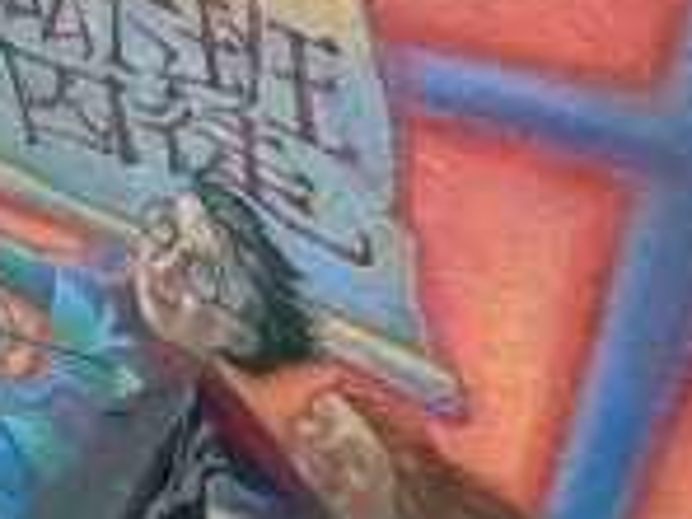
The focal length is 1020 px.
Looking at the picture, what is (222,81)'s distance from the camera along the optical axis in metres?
0.093

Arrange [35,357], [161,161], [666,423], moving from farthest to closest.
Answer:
1. [35,357]
2. [161,161]
3. [666,423]

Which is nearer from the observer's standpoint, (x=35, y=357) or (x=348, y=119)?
(x=348, y=119)

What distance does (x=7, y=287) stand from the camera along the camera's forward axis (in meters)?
0.123

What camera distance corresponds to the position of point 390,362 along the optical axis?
0.092 meters

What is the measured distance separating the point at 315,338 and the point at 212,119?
0.022 metres

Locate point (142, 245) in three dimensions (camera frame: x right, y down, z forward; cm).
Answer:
(-2.1, -0.1, 10.7)

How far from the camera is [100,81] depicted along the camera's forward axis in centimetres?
10.2

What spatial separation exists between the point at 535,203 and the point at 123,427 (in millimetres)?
38

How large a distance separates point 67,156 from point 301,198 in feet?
0.102

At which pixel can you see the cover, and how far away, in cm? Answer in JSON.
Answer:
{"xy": [315, 240], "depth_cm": 9.2}

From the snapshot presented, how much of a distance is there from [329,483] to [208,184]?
0.032 meters

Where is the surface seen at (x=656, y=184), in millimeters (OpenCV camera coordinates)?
(22, -5, 72)

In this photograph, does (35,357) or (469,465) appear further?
(35,357)

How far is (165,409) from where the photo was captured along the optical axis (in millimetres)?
88

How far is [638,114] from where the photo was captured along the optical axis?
7.1cm

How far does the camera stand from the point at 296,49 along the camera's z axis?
8.7 cm

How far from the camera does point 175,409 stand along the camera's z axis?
0.295ft
